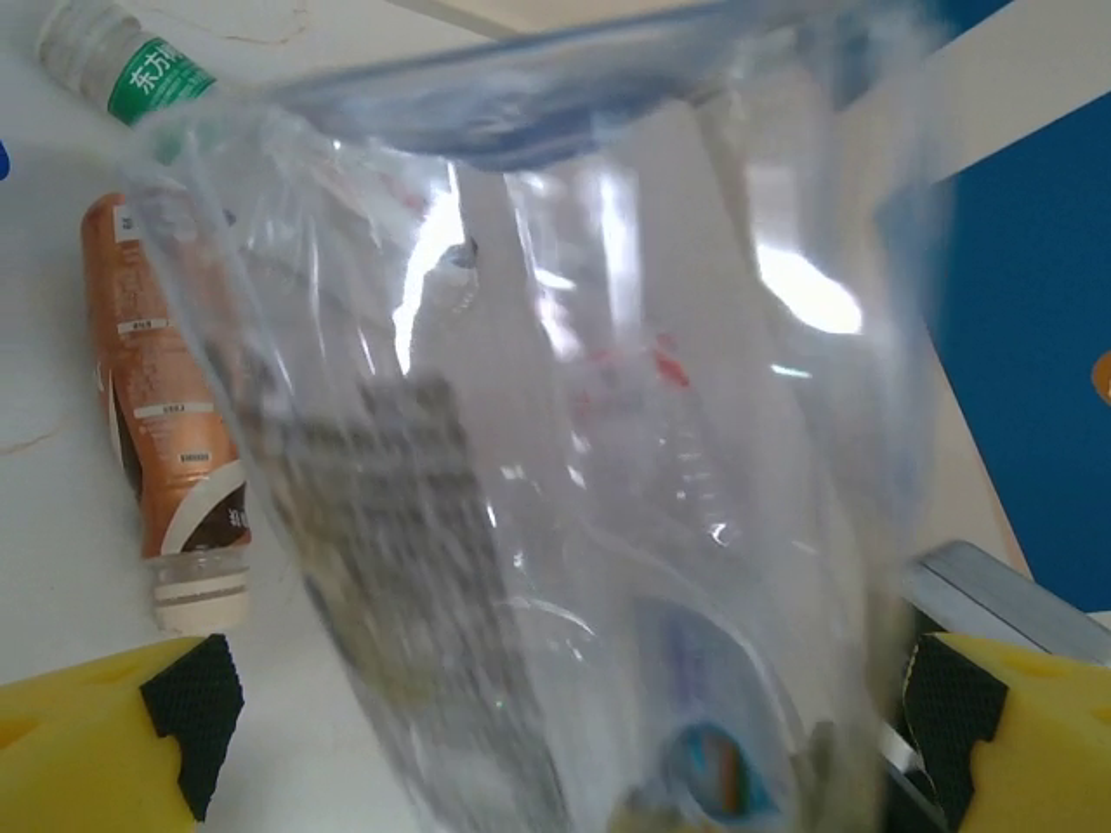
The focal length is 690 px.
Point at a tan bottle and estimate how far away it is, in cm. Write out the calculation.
Pixel: (176, 450)
Opposite edges: (109, 427), (212, 400)
Apparent size = √((212 - 109)² + (427 - 400)²) = 106 px
Real size ≈ 3.7 cm
Distance = focal length · real size / apparent size = 690 · 3.7 / 106 = 24.1 cm
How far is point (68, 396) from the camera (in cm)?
26.2
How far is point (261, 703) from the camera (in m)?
0.273
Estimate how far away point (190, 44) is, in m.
0.352
